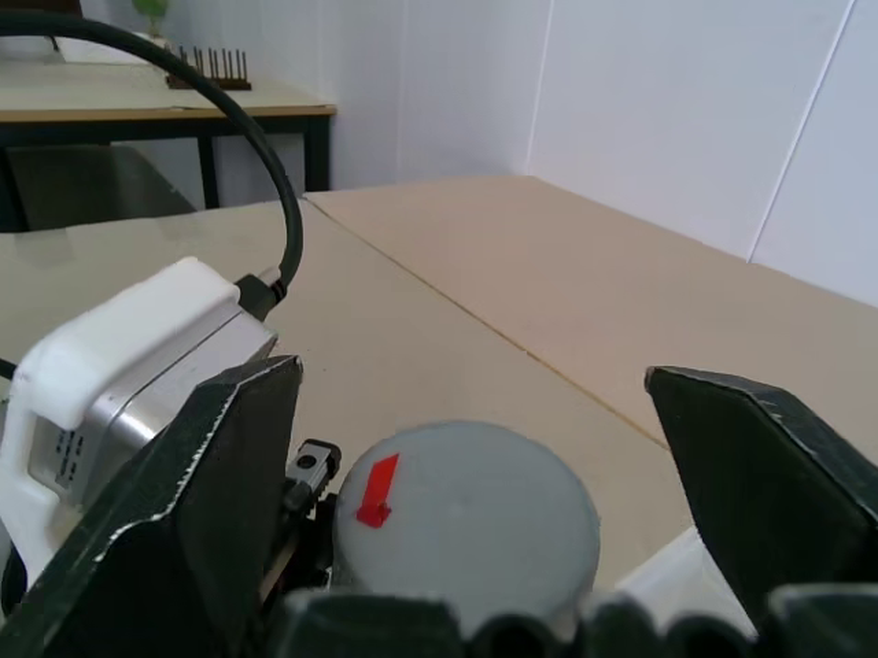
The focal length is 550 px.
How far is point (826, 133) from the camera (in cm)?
56.8
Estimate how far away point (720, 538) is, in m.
0.081
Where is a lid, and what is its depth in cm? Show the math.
Position in the image: (467, 516)
Edges: (344, 483), (597, 569)
Apparent span = sqrt((597 - 344)^2 + (569 - 483)^2) = 267 px
Actual span: about 4.7 cm
Depth = focal length * actual span / apparent span = 550 * 4.7 / 267 = 9.7 cm
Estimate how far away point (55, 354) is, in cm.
10.3
